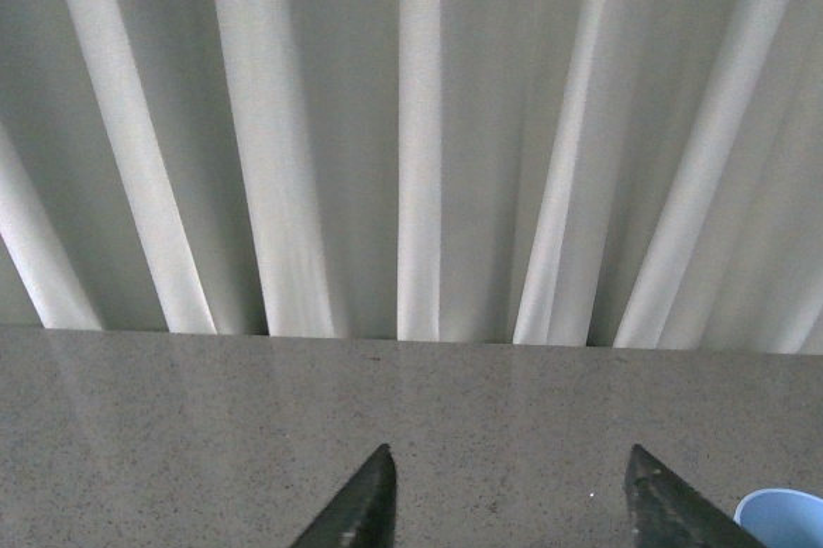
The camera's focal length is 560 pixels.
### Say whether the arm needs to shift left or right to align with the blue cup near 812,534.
right

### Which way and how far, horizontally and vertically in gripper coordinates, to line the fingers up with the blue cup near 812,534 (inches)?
right by 8.3 in and down by 7.8 in

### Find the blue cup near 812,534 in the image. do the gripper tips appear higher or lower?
higher

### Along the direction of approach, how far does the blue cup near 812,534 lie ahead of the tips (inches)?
6.2 in

